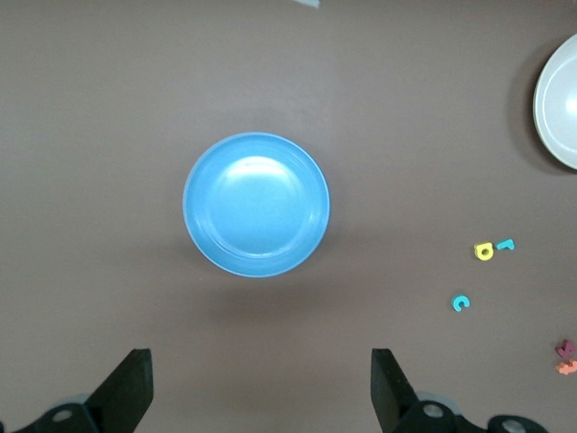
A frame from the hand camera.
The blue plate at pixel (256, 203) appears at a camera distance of 52.3 cm.
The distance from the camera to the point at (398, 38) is 50.9 cm.
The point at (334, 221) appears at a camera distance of 53.7 cm.
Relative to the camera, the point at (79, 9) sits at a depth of 48.3 cm.
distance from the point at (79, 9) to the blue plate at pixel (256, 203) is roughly 34.5 cm
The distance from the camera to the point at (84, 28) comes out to 48.6 cm.
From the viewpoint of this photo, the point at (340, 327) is 55.8 cm away.
